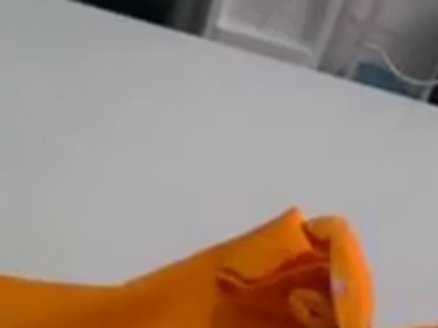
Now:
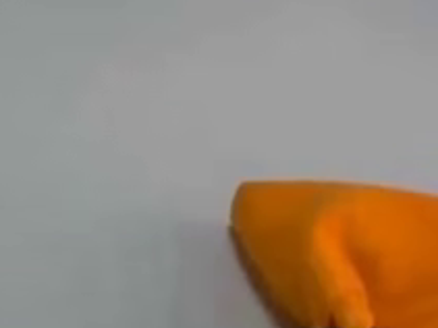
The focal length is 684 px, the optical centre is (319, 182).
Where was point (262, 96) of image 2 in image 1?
[26, 199]
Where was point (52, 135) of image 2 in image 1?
out of view
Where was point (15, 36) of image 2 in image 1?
out of view
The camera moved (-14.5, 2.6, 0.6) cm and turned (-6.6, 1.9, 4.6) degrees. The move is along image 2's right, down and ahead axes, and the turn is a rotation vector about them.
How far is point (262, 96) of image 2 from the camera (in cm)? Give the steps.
Same point in image 1: (26, 199)
Lens distortion: small
Corrected for the turn = (26, 199) rotated by (6.6, -1.9, -4.6) degrees = (-3, 145)
Disparity in x = -3 - 262 = -265 px
Pixels from centre = -3 - 319 = -322 px
Depth = (focal length · move right - pixels from centre · move ahead) / disparity = (684 · (-14.5) - (-322) · 0.6) / (-265) = (-9918 - (-193.2)) / (-265) = -9724.8 / (-265) = 36.7 cm
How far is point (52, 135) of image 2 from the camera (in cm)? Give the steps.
Same point in image 1: out of view, so can't triangulate
Depth ≈ 28.8 cm
